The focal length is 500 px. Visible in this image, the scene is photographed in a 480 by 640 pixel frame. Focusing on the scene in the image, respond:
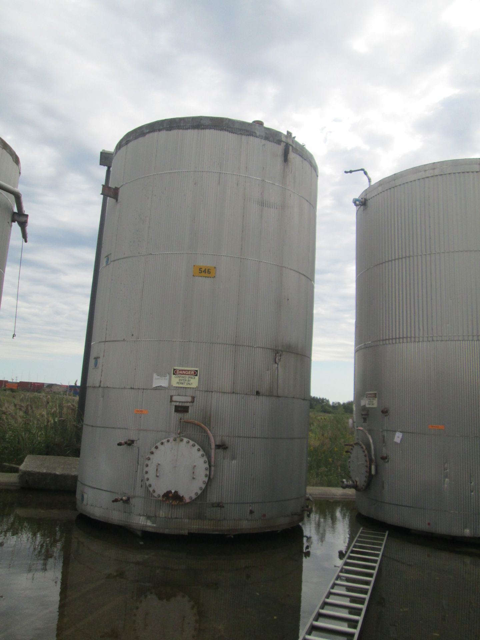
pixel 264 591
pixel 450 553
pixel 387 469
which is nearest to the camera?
pixel 264 591

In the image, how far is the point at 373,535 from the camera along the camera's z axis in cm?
833

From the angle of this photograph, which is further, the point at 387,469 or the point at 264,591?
the point at 387,469

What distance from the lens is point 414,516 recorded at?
8477 mm

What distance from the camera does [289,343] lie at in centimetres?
852

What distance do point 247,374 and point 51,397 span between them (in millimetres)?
12427

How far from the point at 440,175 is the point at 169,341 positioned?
229 inches

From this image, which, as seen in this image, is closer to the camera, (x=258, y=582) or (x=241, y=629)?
(x=241, y=629)

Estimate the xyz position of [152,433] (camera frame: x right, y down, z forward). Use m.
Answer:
(-1.33, 1.74, 7.66)

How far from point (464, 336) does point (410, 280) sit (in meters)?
1.43

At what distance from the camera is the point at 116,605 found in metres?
5.02

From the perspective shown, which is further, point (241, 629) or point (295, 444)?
point (295, 444)

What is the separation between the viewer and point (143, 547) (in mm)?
7066

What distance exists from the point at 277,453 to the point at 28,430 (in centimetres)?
770

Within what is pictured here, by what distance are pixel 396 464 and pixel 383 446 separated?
40 cm

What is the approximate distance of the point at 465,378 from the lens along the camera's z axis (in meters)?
8.36

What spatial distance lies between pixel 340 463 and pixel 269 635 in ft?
31.5

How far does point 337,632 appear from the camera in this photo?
14.9 ft

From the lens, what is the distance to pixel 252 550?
23.7ft

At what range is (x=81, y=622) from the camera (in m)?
4.64

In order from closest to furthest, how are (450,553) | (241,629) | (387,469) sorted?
(241,629) < (450,553) < (387,469)

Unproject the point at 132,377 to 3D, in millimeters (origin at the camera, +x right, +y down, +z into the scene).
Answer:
(-1710, 912, 7988)

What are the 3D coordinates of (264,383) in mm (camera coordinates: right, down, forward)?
(400, 1024, 8070)
